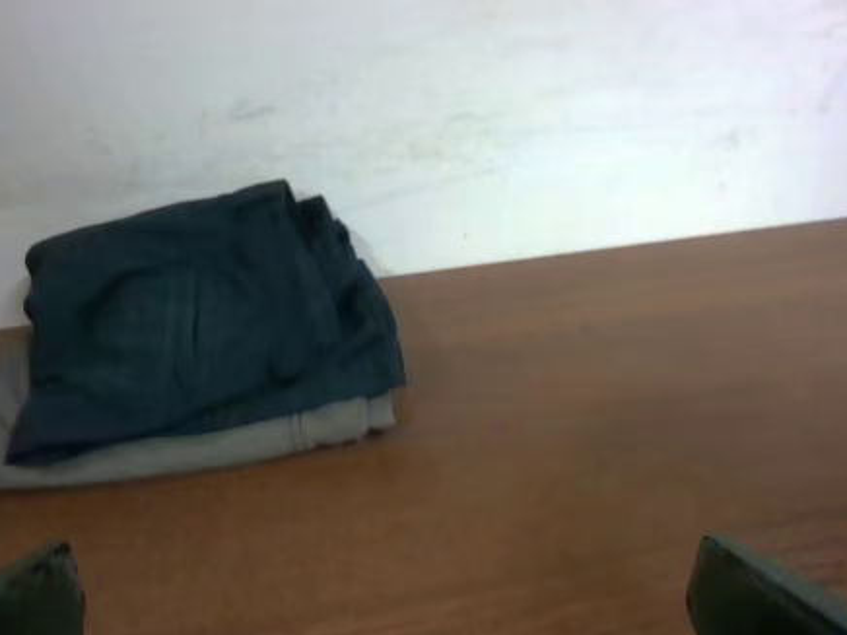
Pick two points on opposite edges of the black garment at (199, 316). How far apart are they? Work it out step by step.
True size ≈ 25.1 cm
Opposite edges: (29, 354), (372, 278)
Apparent size = √((372 - 29)² + (354 - 278)²) = 351 px
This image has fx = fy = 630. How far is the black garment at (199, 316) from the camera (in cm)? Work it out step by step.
Depth = focal length × true size / apparent size = 630 × 25.1 / 351 = 45.1 cm
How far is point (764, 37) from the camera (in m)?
0.563
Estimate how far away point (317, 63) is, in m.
0.535
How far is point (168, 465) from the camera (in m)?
0.386
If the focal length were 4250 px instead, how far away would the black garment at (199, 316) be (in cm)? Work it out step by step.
Depth = focal length × true size / apparent size = 4250 × 25.1 / 351 = 303.9 cm
